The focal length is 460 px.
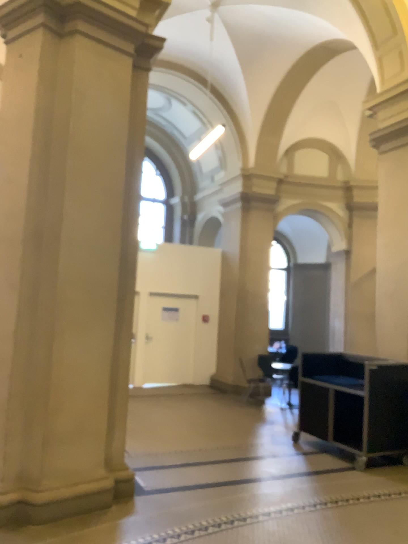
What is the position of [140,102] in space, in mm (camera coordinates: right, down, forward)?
(-599, -1562, 4367)

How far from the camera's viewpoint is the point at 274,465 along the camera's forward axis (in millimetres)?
4871

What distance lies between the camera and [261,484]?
4367 mm

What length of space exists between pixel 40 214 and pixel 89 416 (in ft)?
5.66

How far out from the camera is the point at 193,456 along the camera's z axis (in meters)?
4.92

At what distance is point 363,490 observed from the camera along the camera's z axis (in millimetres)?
4355

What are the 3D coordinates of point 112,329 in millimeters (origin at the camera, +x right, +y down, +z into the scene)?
(-790, 553, 4004)

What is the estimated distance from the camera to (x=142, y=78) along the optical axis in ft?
14.6

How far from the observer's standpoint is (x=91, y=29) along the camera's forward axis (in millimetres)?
3932

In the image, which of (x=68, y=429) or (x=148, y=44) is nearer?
(x=68, y=429)

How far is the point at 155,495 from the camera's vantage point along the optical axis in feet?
13.1

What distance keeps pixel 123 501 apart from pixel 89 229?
2307 mm

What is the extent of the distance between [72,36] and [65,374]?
9.26 feet

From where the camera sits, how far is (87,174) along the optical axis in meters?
3.91

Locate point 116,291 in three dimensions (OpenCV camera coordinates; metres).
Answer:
(-0.75, 0.22, 4.01)

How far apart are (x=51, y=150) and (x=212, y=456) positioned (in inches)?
138

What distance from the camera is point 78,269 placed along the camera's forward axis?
3.83 metres

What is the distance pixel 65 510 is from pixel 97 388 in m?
0.93

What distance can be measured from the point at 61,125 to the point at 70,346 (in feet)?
5.98
